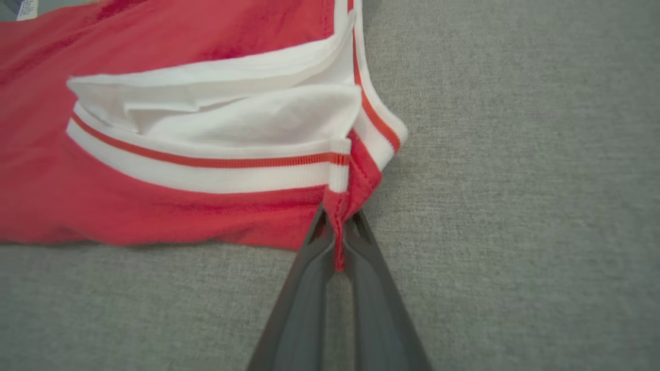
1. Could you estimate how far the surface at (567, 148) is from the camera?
I'd say 0.098 metres.
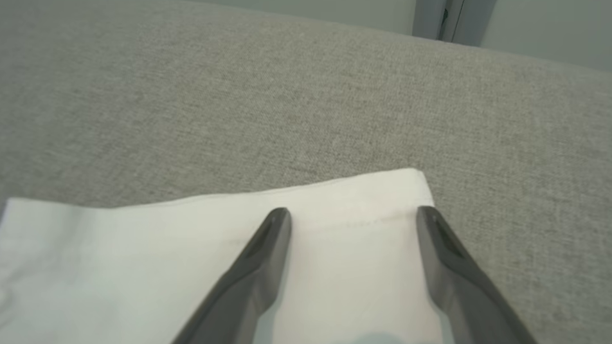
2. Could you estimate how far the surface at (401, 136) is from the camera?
I'd say 0.121 metres.
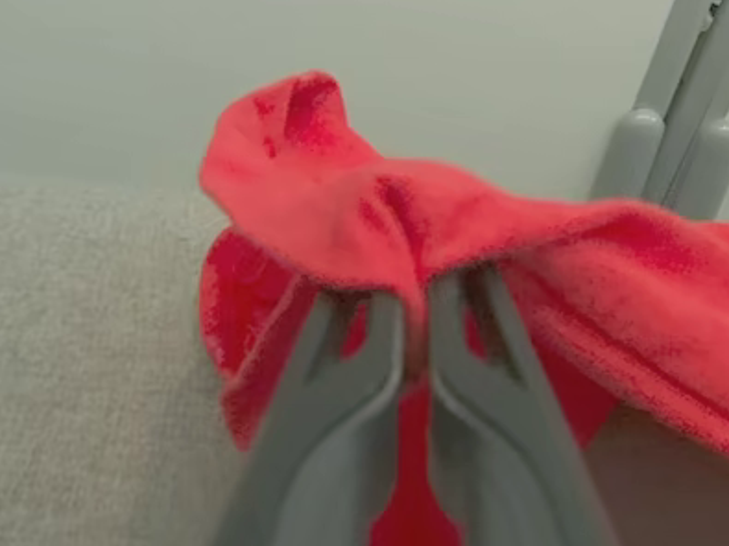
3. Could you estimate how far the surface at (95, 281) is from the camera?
I'd say 0.247 metres.
